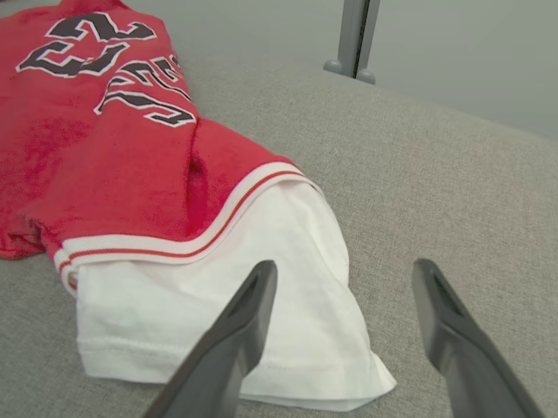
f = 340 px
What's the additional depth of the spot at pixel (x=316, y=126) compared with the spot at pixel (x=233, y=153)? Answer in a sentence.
The spot at pixel (x=316, y=126) is more remote from the camera than the spot at pixel (x=233, y=153) by 9.5cm.
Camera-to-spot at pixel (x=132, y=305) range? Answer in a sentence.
The spot at pixel (x=132, y=305) lies at roughly 14.3cm from the camera.
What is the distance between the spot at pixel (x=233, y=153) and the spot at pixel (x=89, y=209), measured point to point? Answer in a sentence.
The distance separating the spot at pixel (x=233, y=153) and the spot at pixel (x=89, y=209) is roughly 7.5cm.
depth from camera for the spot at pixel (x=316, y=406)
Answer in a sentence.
In this image, the depth of the spot at pixel (x=316, y=406) is roughly 15.0cm.
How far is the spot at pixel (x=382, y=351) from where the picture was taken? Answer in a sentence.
From where the picture was taken, the spot at pixel (x=382, y=351) is about 16.5cm away.
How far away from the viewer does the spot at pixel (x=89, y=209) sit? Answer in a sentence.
The distance from the camera to the spot at pixel (x=89, y=209) is 16.8cm.
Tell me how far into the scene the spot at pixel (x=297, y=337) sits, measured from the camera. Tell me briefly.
The spot at pixel (x=297, y=337) sits 14.9cm from the camera.
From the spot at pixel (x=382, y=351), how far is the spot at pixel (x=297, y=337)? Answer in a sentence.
Measured point to point, the spot at pixel (x=382, y=351) and the spot at pixel (x=297, y=337) are 4.9cm apart.
